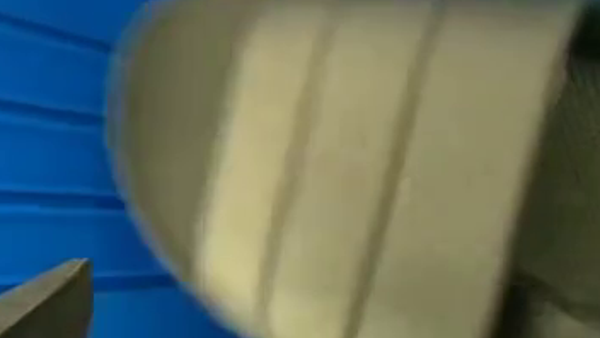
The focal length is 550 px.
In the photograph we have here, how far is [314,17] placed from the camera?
4.50 inches

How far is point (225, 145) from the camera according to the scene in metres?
0.125

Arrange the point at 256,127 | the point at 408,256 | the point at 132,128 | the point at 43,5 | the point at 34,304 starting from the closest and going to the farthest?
1. the point at 34,304
2. the point at 408,256
3. the point at 256,127
4. the point at 132,128
5. the point at 43,5

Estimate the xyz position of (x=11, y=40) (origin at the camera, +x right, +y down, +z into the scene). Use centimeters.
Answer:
(-10.1, -4.5, 18.3)

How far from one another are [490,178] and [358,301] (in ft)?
0.106

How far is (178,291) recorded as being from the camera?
8.96 inches

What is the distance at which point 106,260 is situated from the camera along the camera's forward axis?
20.2 cm

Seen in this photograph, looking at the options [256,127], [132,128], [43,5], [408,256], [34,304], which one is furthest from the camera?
[43,5]

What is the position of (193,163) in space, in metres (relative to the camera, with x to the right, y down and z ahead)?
(-0.026, -0.001, 0.132)

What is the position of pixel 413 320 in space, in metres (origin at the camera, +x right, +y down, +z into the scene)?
(0.020, 0.027, 0.099)

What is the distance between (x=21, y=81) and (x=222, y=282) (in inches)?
4.51

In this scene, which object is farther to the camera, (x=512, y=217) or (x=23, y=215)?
(x=23, y=215)

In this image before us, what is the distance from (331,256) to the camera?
107 millimetres

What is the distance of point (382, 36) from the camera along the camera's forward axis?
0.346 feet

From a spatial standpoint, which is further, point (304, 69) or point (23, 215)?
point (23, 215)

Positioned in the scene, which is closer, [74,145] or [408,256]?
[408,256]

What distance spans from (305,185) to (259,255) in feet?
0.062

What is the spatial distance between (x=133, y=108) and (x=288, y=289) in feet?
0.233

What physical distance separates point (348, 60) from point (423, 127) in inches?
0.79

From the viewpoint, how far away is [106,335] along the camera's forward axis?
0.198 meters

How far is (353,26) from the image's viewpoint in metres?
0.109

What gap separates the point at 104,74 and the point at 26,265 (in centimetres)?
8.0

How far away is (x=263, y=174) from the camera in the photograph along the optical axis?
0.118m
